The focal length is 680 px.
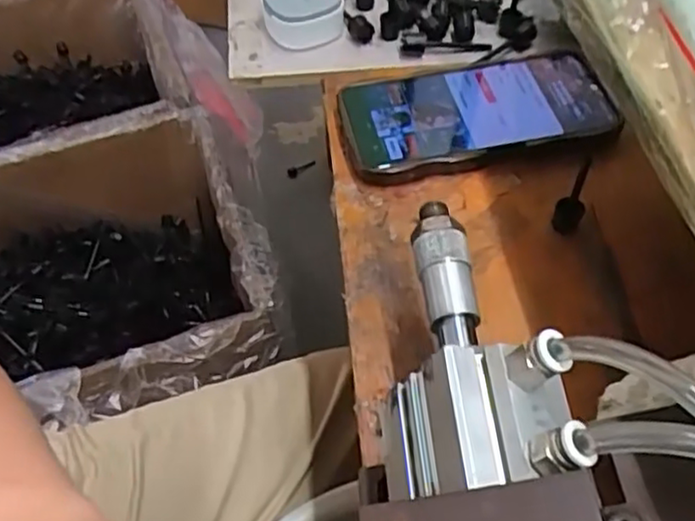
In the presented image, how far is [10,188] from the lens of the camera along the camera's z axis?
78.8cm

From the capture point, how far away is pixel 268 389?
0.507 meters

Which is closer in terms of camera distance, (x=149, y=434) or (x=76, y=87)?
(x=149, y=434)

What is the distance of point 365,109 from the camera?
16.53 inches

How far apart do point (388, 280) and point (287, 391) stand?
17.5cm

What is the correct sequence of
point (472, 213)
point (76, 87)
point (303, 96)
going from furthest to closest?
point (303, 96), point (76, 87), point (472, 213)

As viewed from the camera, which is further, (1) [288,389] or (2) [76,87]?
(2) [76,87]

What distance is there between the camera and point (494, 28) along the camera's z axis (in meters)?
0.483

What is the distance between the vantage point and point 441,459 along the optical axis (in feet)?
0.751

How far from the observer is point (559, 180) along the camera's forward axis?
15.46 inches

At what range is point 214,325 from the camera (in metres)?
0.647

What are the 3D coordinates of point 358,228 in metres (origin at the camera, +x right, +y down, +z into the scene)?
(0.006, -0.018, 0.392)

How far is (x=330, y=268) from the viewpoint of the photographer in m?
1.586

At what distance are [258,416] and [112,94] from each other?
28.20 inches

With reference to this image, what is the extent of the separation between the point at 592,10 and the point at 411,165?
5.64 inches

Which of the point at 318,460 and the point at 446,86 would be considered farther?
the point at 318,460

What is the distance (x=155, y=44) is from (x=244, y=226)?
33.0 centimetres

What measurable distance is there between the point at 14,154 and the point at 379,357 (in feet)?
2.022

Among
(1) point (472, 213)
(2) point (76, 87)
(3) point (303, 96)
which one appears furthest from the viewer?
(3) point (303, 96)

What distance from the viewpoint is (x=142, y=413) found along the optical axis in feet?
1.626

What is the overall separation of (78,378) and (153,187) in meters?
0.308

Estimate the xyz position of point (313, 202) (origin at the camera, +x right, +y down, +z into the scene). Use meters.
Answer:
(-0.070, -0.121, 1.420)

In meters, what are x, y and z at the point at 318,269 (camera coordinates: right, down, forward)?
(-0.069, 0.021, 1.597)
